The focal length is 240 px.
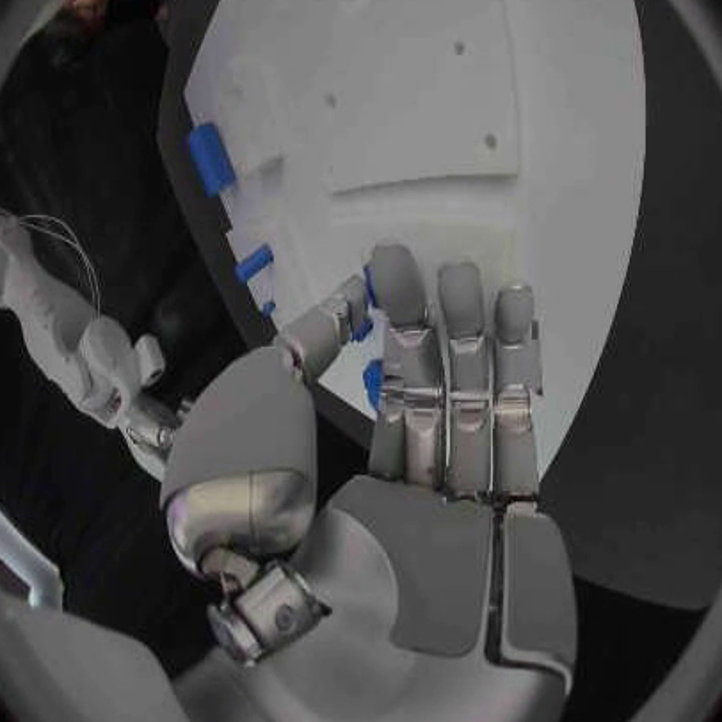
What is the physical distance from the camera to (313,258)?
19.9 centimetres

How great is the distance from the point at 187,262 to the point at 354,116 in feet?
3.897

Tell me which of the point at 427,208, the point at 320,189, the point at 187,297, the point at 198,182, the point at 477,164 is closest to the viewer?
the point at 477,164

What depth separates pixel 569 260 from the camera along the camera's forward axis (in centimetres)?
7.6

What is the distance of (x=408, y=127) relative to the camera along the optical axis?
84 mm

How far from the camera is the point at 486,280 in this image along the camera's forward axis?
0.103 metres

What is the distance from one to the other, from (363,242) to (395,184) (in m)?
0.037

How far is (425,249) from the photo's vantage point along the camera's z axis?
0.379 feet

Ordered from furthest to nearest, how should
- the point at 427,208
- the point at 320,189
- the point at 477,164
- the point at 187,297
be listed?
the point at 187,297 → the point at 320,189 → the point at 427,208 → the point at 477,164

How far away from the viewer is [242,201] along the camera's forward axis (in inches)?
9.09

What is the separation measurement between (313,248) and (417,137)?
0.408 ft

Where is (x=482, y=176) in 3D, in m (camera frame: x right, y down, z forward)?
(0.052, -0.062, 0.084)

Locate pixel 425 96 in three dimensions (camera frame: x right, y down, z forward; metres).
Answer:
(0.026, -0.084, 0.072)

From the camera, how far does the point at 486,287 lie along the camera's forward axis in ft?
0.344

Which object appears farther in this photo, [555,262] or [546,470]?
[546,470]

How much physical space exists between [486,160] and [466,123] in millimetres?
14

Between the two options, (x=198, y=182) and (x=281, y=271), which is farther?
(x=198, y=182)

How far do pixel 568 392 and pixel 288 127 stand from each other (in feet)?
0.731

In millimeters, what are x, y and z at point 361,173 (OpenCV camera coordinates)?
(0, -80, 114)

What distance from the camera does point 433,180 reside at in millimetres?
100

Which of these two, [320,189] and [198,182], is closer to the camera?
[320,189]

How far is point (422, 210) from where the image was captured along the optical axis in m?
0.113

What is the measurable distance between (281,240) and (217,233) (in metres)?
0.283
